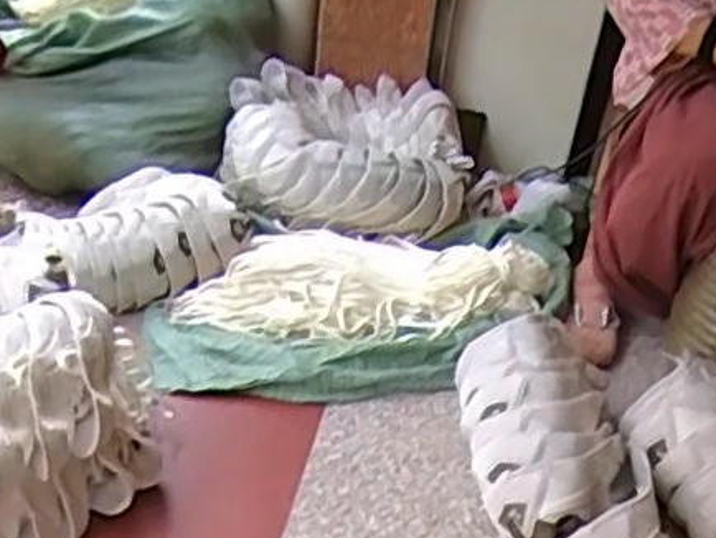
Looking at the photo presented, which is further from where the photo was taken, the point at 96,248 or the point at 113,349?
the point at 96,248

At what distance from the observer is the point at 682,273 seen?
53.75 inches

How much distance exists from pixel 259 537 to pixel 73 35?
1.105 m

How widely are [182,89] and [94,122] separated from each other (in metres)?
0.292

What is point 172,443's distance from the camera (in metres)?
1.218

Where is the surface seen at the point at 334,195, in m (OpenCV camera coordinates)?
(-0.038, -0.117, 1.532)

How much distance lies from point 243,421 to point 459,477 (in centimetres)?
29.3

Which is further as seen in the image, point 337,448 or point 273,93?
point 273,93

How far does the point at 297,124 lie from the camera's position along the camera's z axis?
161.8 centimetres

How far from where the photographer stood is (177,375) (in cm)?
134.3

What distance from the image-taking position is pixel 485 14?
1.702 meters

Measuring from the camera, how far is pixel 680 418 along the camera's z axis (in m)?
1.151

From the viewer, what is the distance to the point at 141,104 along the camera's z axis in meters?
1.799

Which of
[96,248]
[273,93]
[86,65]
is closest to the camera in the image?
[96,248]

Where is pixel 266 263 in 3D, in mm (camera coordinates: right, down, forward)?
(-141, -9, 1477)

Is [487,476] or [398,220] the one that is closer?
[487,476]

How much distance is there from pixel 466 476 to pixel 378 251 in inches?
17.21

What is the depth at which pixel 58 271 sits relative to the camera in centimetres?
118.3

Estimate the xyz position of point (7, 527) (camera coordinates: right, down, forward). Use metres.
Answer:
(-0.393, 0.290, 1.071)

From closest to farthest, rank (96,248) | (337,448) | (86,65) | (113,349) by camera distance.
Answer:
(113,349) → (337,448) → (96,248) → (86,65)

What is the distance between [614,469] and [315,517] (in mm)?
367

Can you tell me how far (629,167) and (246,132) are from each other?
61.3 centimetres

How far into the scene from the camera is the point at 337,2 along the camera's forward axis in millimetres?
1675
